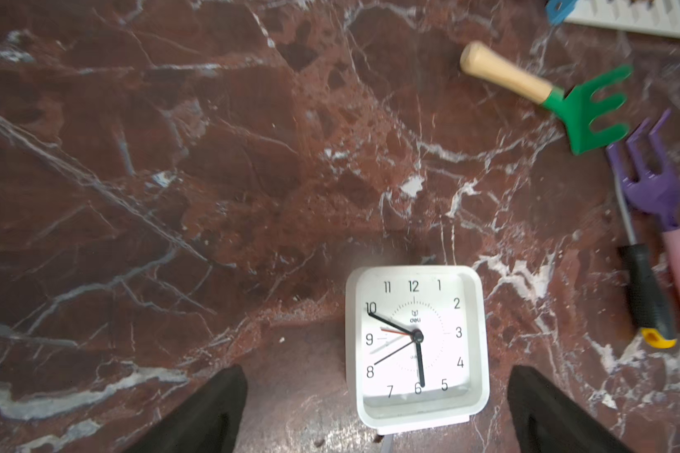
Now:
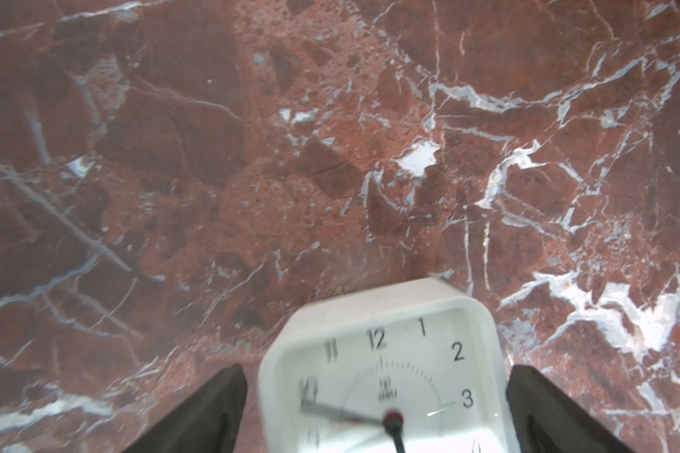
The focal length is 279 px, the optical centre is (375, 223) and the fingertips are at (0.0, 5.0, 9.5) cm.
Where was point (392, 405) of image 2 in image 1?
[417, 326]
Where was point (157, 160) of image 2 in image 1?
[231, 178]
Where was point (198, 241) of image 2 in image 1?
[264, 237]
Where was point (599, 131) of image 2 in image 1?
[505, 175]
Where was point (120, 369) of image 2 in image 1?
[195, 341]
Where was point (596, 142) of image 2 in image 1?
[504, 182]
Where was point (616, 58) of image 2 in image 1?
[510, 138]
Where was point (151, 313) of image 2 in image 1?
[224, 293]
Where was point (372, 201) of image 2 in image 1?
[386, 211]
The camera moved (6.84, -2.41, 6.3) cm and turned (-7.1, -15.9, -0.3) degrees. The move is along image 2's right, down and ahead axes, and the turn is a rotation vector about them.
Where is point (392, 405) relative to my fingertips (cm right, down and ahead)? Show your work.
Match in image 1: (417, 326)
Lens distortion: small
Corrected for the turn = (417, 326) rotated by (7.1, 15.9, 0.3) degrees = (498, 295)
Parallax in y = 295 − 405 = -110 px
Pixels from centre = 295 − 223 = 72 px
Depth = (focal length × move down − pixels from centre × move ahead) / parallax = (279 × (-2.41) − 72 × 6.3) / (-110) = (-672.39 − 453.6) / (-110) = -1125.99 / (-110) = 10.2 cm
Right of the camera ≈ 0.6 cm
Down from the camera ≈ 6.2 cm
From the fingertips = (right, down, depth) − fingertips = (0.6, 6.2, 10.2) − (0.0, 5.0, 9.5) = (0.6, 1.2, 0.7) cm
Would the fingertips close on that exact spot? maybe
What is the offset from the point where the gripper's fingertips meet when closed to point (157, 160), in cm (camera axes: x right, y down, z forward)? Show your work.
Match in image 1: (231, 178)
Lens distortion: small
Corrected for the turn = (231, 178) rotated by (7.1, 15.9, 0.3) degrees = (317, 147)
Parallax in x = 317 − 157 = 160 px
Pixels from centre = 317 − 375 = -58 px
Depth = (focal length × move right − pixels from centre × move ahead) / parallax = (279 × 6.84 − (-58) × 6.3) / 160 = (1908.36 − (-365.4)) / 160 = 2273.76 / 160 = 14.2 cm
Right of the camera ≈ -11.1 cm
Down from the camera ≈ -3.0 cm
From the fingertips = (right, down, depth) − fingertips = (-11.1, -3.0, 14.2) − (0.0, 5.0, 9.5) = (-11.1, -8.0, 4.7) cm
Would the fingertips close on that exact spot? no
